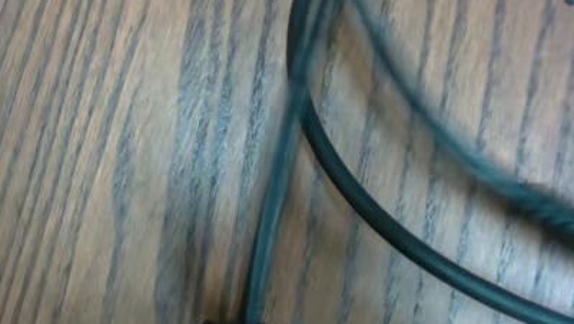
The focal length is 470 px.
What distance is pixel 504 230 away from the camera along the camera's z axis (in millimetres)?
107

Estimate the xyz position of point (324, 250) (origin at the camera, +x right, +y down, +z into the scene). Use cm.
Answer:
(0.8, 2.0, 10.7)

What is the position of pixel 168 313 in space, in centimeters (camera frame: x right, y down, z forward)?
(-2.8, 3.5, 10.5)

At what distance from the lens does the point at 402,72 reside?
111mm

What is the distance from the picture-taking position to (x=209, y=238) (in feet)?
0.351

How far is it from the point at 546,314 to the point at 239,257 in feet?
0.222

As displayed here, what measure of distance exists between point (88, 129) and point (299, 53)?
5.4 centimetres

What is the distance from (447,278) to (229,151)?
5.7 centimetres

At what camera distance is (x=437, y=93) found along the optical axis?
11.1cm

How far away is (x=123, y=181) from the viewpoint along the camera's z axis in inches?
4.28

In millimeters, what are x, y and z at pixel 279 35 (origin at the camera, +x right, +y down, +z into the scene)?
(-2, -30, 113)

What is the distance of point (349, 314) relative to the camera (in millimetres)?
105

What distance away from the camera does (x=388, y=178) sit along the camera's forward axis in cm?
10.9

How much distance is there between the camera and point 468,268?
106 millimetres

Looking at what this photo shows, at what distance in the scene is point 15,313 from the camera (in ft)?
0.345

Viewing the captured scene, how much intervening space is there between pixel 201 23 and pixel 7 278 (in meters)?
0.078

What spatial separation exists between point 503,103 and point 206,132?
0.068m
